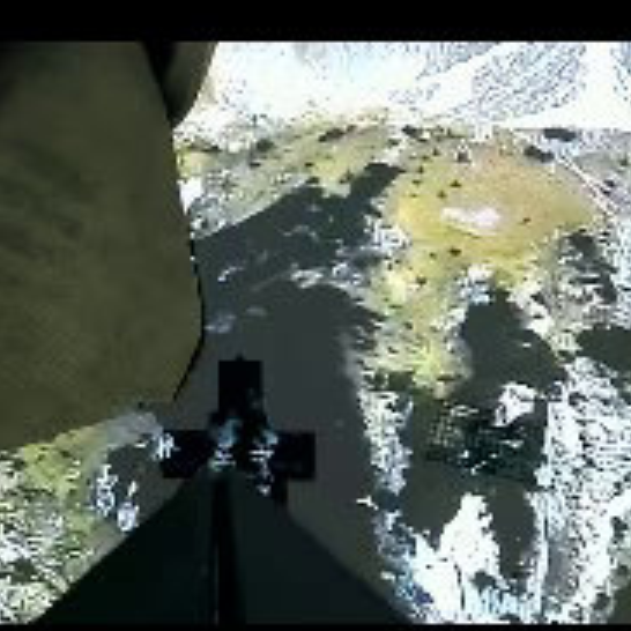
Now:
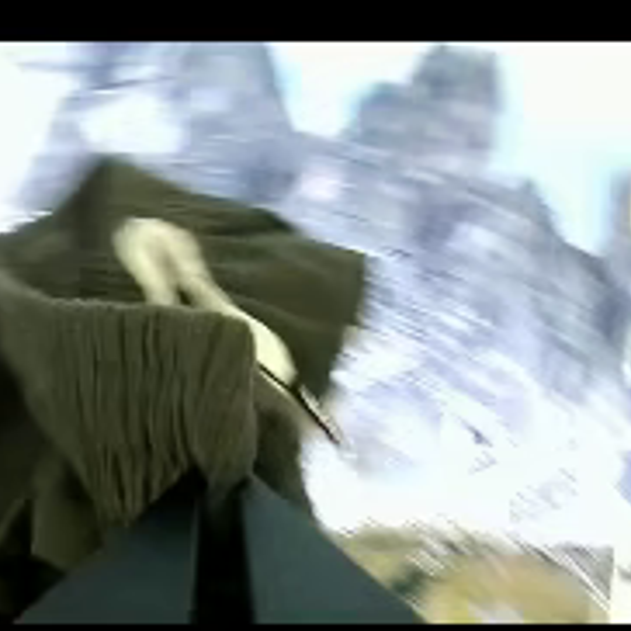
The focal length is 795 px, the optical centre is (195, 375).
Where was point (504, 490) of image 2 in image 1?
out of view
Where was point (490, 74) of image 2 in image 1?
out of view
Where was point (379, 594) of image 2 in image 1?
on the gripper
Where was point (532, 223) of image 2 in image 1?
out of view
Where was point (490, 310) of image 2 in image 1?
out of view
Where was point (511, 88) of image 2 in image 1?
out of view
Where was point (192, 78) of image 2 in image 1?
out of view
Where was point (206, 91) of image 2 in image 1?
out of view
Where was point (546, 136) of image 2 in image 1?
out of view
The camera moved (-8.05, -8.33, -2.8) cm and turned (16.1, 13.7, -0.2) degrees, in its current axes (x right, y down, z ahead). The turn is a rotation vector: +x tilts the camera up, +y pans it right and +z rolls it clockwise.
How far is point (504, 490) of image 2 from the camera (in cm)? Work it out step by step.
Match in image 1: out of view, so can't triangulate
Depth ≈ 52.9 cm
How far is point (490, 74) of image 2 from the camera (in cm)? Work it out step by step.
Match in image 1: out of view, so can't triangulate
Depth ≈ 62.7 cm
